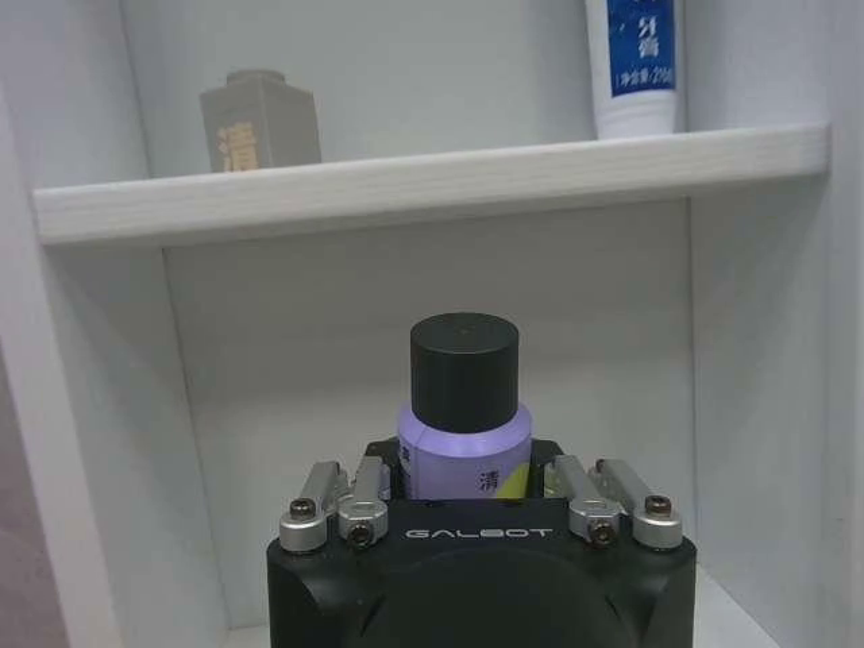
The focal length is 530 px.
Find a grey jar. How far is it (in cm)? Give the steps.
Pixel: (258, 124)
Opposite edges: (204, 125), (317, 112)
Apparent span = √((317 - 204)² + (125 - 112)²) = 114 px
Real span ≈ 4.5 cm
Distance from the camera = focal length · real span / apparent span = 530 · 4.5 / 114 = 20.9 cm
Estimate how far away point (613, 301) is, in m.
0.281
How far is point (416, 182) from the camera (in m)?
0.174
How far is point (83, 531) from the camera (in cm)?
17.6
